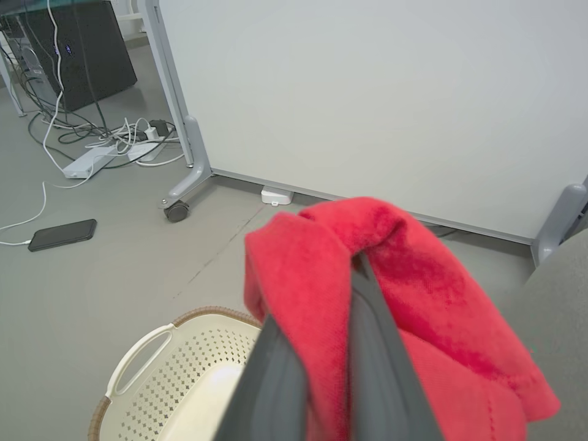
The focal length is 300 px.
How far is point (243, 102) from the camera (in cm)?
75.7
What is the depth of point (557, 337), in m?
0.333
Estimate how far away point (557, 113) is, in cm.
52.9
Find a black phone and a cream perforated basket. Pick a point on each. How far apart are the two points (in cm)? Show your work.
Black phone: at (61, 234), depth ~ 81.4 cm
Cream perforated basket: at (151, 379), depth ~ 42.6 cm
Difference across the image ~ 52.7 cm
Depth difference = 81.4 - 42.6 = 38.8 cm
Straight-line distance = sqrt(difference across the image**2 + depth difference**2) = sqrt(52.7**2 + 38.8**2) = 65.4 cm
